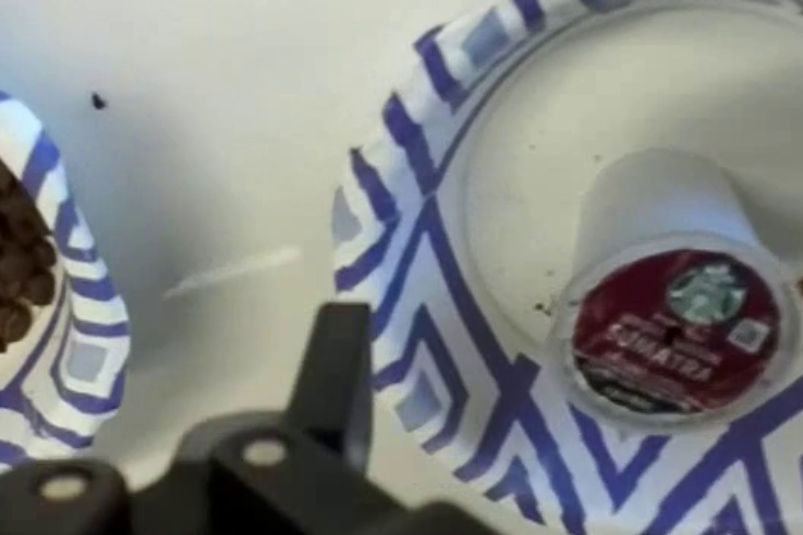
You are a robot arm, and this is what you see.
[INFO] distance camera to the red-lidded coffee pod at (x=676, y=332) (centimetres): 21.7
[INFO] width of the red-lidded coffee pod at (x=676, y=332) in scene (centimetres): 4.5
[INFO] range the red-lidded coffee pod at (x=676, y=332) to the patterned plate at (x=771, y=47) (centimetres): 6.4
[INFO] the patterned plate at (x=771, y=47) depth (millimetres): 232
